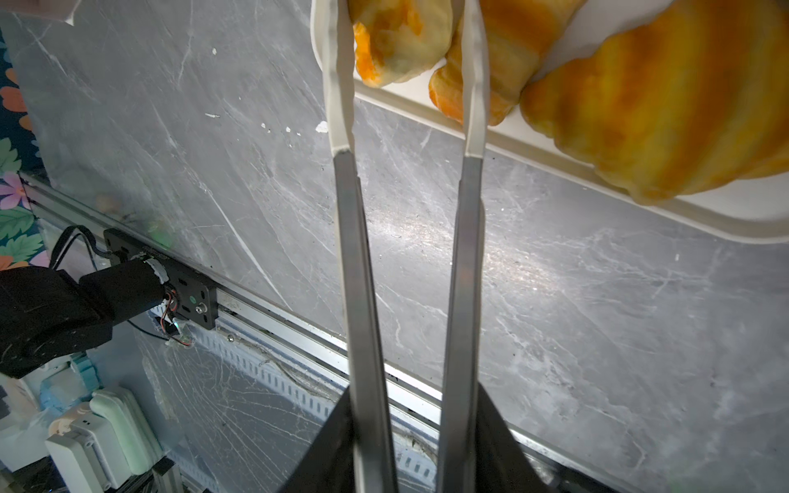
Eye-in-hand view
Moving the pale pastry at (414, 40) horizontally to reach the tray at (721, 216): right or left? right
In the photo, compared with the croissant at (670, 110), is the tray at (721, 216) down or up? down
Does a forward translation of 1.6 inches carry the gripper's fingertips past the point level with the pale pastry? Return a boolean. false
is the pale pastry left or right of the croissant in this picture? left
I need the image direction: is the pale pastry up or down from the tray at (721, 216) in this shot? up
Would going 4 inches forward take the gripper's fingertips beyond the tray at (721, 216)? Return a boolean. true
